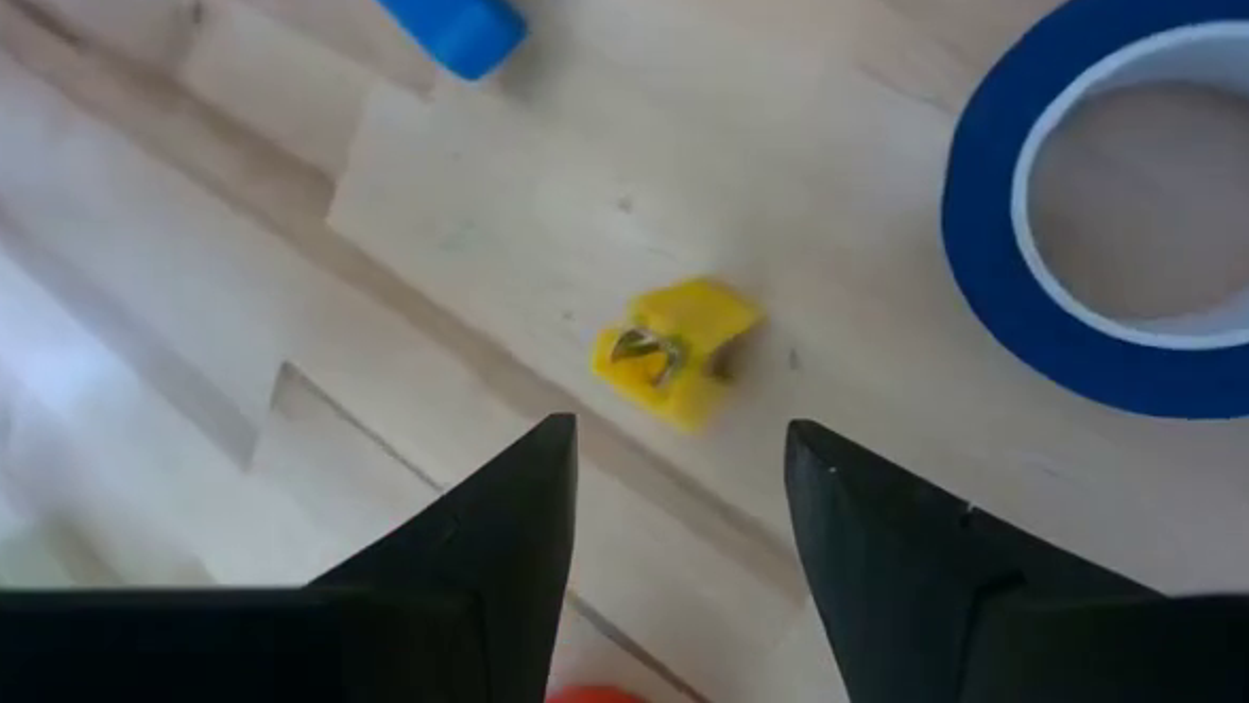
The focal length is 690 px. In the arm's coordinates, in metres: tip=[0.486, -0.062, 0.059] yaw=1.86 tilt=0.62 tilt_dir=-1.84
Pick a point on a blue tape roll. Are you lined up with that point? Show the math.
Blue tape roll: pixel (1145, 192)
Spot straight below the gripper: (760, 416)
Error right in the image ≈ 0.063 m
Error up in the image ≈ 0.041 m
Image right, in the arm's axes = (cos(yaw), sin(yaw)) = (cos(1.86), sin(1.86)) = (-0.285, 0.958)
Image up, in the arm's axes = (-sin(yaw), cos(yaw)) = (-0.958, -0.285)
Move = error right · image right + error up · image up = 0.063 · (-0.285, 0.958) + 0.041 · (-0.958, -0.285) = (-0.057, 0.049) m
Target = tip + move = (0.486, -0.062) + (-0.057, 0.049) = (0.429, -0.013) m
Distance to move = √((-0.057)² + 0.049²) = 0.075 m
Lined up (within 0.02 m)? 0.075 ≥ 0.02, so no
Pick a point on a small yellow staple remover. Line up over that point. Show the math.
Small yellow staple remover: pixel (674, 349)
Spot straight below the gripper: (760, 416)
Error right in the image ≈ -0.005 m
Error up in the image ≈ 0.015 m
Image right, in the arm's axes = (cos(yaw), sin(yaw)) = (cos(1.86), sin(1.86)) = (-0.285, 0.958)
Image up, in the arm's axes = (-sin(yaw), cos(yaw)) = (-0.958, -0.285)
Move = error right · image right + error up · image up = -0.005 · (-0.285, 0.958) + 0.015 · (-0.958, -0.285) = (-0.013, -0.009) m
Target = tip + move = (0.486, -0.062) + (-0.013, -0.009) = (0.473, -0.071) m
Distance to move = √((-0.013)² + (-0.009)²) = 0.016 m
Lined up to begin with (within 0.02 m)? 0.016 < 0.02, so yes
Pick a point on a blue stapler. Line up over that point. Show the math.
Blue stapler: pixel (430, 1)
Spot straight below the gripper: (760, 416)
Error right in the image ≈ -0.055 m
Error up in the image ≈ 0.083 m
Image right, in the arm's axes = (cos(yaw), sin(yaw)) = (cos(1.86), sin(1.86)) = (-0.285, 0.958)
Image up, in the arm's axes = (-sin(yaw), cos(yaw)) = (-0.958, -0.285)
Move = error right · image right + error up · image up = -0.055 · (-0.285, 0.958) + 0.083 · (-0.958, -0.285) = (-0.064, -0.076) m
Target = tip + move = (0.486, -0.062) + (-0.064, -0.076) = (0.422, -0.138) m
Distance to move = √((-0.064)² + (-0.076)²) = 0.099 m
Lined up to begin with (within 0.02 m)? 0.099 ≥ 0.02, so no
